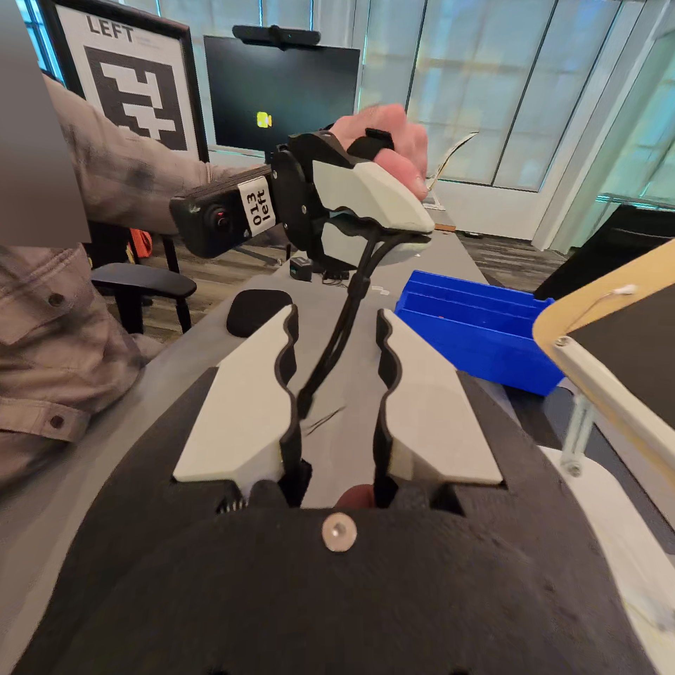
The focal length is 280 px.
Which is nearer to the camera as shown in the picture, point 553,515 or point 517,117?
point 553,515

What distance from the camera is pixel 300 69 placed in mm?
2951

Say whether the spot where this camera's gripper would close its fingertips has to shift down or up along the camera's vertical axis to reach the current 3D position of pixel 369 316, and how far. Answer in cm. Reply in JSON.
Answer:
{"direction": "up", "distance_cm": 3.4}

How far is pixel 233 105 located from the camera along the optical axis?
322.1cm

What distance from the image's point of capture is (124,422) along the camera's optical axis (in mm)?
352

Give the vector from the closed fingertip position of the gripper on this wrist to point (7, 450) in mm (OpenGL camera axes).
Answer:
(-295, -116, -100)

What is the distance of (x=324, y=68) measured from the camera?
2.911m

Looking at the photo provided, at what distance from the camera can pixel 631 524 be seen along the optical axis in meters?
0.306

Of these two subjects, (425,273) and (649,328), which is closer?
(649,328)

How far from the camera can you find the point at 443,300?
2.087 feet

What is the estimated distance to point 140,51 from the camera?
21.83 inches

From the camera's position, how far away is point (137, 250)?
2346 mm

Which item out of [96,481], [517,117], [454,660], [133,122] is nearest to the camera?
[454,660]

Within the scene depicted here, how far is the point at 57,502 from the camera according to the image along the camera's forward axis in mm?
272

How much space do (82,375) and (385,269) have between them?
941 mm

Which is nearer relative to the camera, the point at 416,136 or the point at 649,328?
the point at 416,136

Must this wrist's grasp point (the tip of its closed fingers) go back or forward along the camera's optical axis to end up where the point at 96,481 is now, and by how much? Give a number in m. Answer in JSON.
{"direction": "forward", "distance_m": 0.138}

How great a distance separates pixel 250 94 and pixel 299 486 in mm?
4124

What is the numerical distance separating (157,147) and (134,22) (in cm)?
42.7

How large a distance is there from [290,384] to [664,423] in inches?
15.11

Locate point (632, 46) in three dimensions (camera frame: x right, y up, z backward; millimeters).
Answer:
(3457, 3407, -3321)

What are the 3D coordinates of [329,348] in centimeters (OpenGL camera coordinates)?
(-0.5, -0.6, -16.0)

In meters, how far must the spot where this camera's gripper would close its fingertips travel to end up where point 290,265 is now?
0.815

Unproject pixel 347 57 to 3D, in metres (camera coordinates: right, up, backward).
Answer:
(0.097, 2.805, -2.837)

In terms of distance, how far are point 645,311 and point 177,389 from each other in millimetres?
535

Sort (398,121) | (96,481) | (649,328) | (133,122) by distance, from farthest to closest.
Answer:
(133,122), (96,481), (649,328), (398,121)

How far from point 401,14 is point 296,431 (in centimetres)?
554.0
